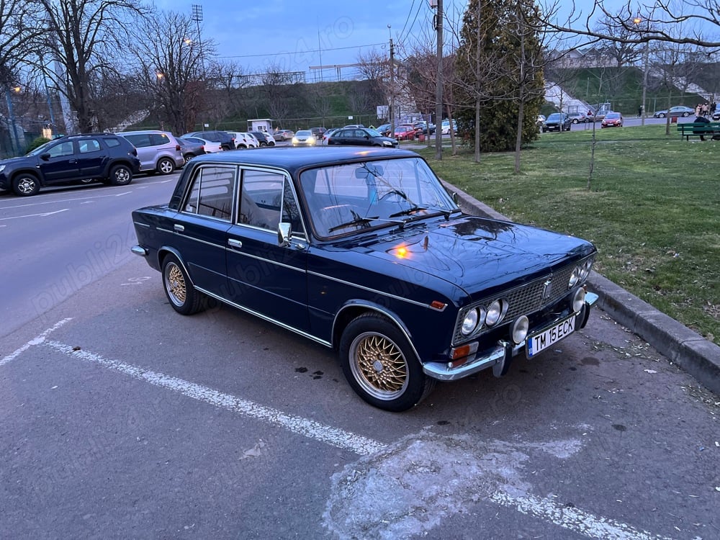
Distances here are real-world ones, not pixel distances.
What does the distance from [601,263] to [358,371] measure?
3.77m

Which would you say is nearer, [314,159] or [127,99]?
[314,159]

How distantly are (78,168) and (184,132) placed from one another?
27.0 metres

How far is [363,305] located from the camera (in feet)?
11.4

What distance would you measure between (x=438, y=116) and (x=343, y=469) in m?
18.9

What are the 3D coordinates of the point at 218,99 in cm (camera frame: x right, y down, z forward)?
(-1777, -2138, 6644)

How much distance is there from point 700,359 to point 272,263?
327 centimetres

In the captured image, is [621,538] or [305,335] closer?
[621,538]

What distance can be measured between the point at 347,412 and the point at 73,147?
17770 mm

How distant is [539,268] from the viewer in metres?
3.46

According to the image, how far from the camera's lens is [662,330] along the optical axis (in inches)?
171

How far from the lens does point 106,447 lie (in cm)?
332

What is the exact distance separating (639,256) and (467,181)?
27.0 feet

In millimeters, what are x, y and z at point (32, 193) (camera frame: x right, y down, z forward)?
(-10660, -2498, 17234)

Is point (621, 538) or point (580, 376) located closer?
point (621, 538)

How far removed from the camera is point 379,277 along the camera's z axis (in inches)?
131

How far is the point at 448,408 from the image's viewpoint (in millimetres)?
3625

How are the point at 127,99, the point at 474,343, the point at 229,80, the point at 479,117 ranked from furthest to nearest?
the point at 229,80
the point at 127,99
the point at 479,117
the point at 474,343

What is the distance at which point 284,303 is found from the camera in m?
4.18

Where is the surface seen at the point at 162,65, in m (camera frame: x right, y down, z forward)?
(-15.34, -15.90, 41.06)

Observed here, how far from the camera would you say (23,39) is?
2620 cm

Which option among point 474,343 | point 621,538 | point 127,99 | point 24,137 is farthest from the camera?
point 127,99

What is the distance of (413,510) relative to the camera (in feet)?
8.79
